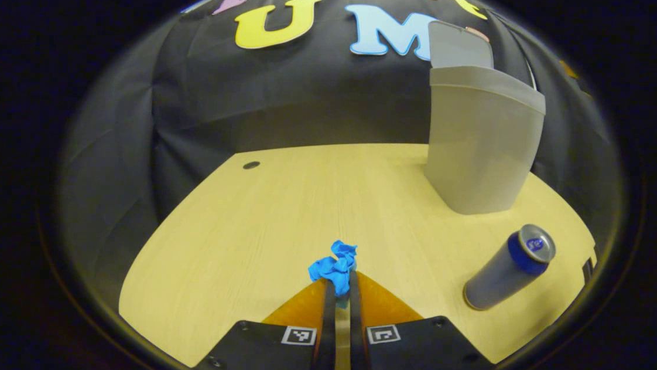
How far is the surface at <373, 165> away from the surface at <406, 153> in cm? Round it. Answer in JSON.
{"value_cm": 16}

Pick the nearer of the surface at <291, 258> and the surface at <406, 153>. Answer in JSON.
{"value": "surface at <291, 258>"}

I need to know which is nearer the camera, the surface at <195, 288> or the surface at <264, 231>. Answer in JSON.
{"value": "surface at <195, 288>"}

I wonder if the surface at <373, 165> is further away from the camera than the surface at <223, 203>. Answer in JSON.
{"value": true}

